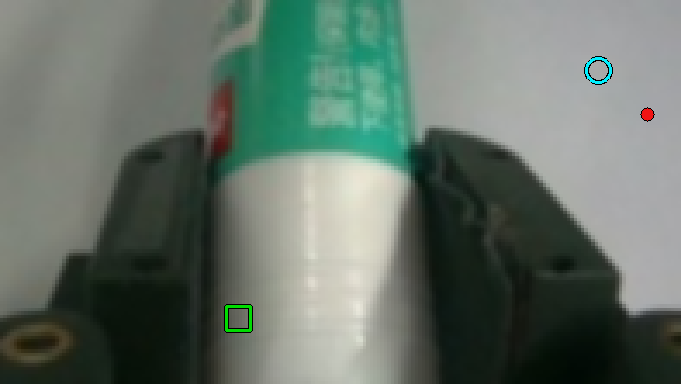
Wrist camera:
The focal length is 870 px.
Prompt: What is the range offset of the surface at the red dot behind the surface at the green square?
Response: about 11.1 cm

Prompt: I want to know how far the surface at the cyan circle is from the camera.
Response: about 19.1 cm

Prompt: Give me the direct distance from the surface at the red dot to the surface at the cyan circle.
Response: about 1.3 cm

